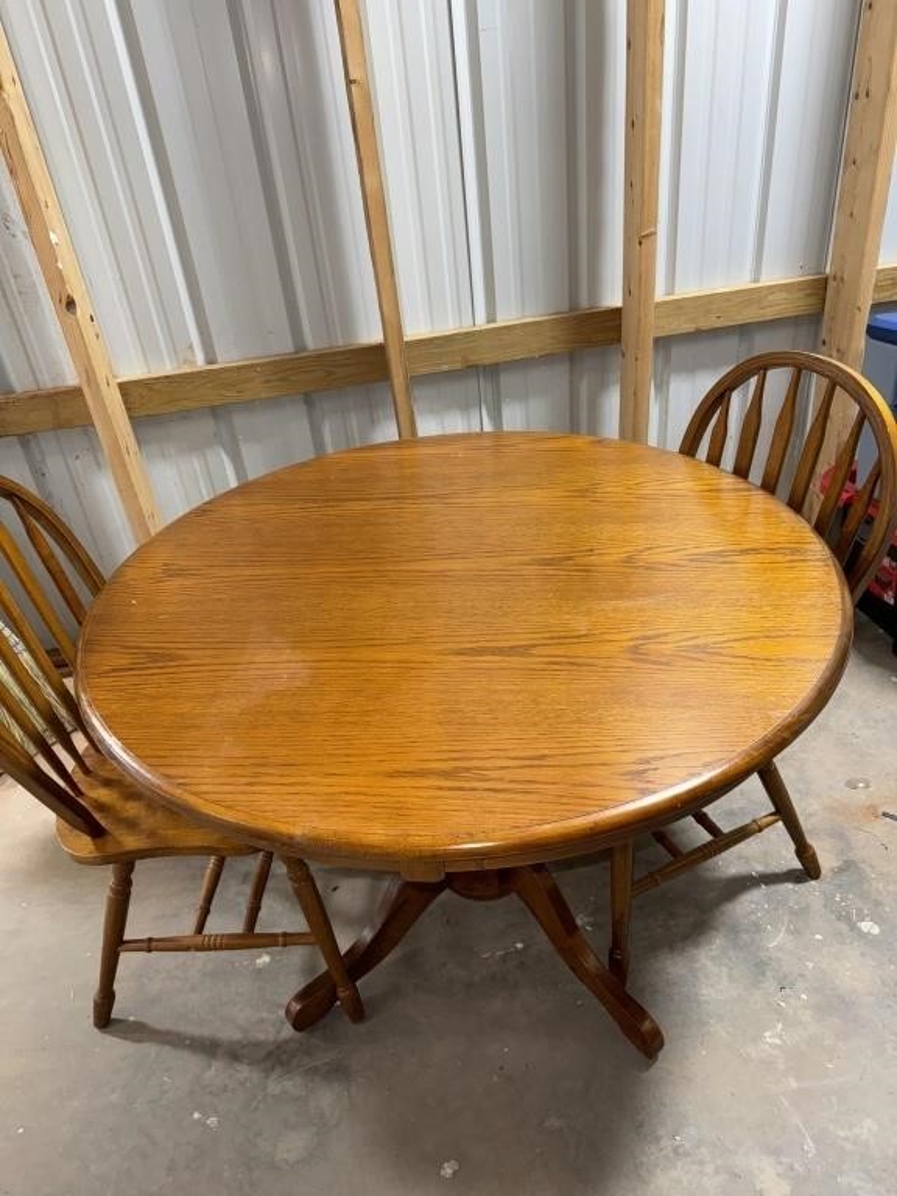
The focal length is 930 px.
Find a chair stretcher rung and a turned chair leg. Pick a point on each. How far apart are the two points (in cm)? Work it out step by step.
Chair stretcher rung: pixel (220, 942), depth ≈ 170.5 cm
Turned chair leg: pixel (112, 941), depth ≈ 173.5 cm
Difference across the image ≈ 20.9 cm
Depth difference = 173.5 − 170.5 = 3.0 cm
Total distance = √(difference across the image² + depth difference²) = √(20.9² + 3.0²) = 21.1 cm
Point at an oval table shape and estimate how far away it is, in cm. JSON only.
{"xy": [464, 664], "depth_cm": 130.1}
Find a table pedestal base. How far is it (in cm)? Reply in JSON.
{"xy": [486, 889], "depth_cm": 167.3}
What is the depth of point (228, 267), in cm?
231.3
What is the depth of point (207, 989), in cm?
188.2
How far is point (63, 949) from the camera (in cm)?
200.5
